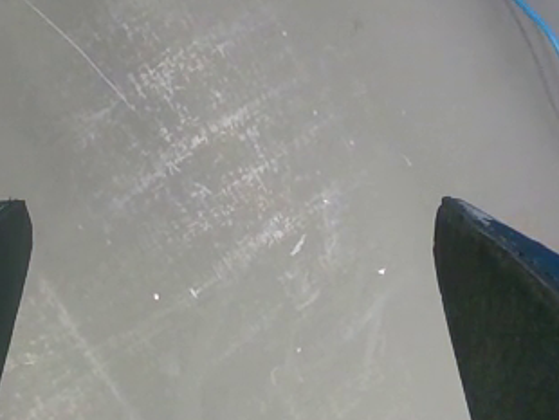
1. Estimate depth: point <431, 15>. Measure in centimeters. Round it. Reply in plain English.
The z-distance from the camera to point <431, 15> is 35 cm.
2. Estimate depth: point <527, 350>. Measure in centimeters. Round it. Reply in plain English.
The z-distance from the camera to point <527, 350> is 11 cm.
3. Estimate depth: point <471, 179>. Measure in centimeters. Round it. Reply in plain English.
The z-distance from the camera to point <471, 179> is 37 cm.
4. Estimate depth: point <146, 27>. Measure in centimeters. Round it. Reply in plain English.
The z-distance from the camera to point <146, 27> is 28 cm.
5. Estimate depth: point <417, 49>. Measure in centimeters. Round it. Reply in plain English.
The z-distance from the camera to point <417, 49> is 34 cm.
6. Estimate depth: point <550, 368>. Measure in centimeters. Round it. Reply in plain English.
The z-distance from the camera to point <550, 368> is 10 cm.
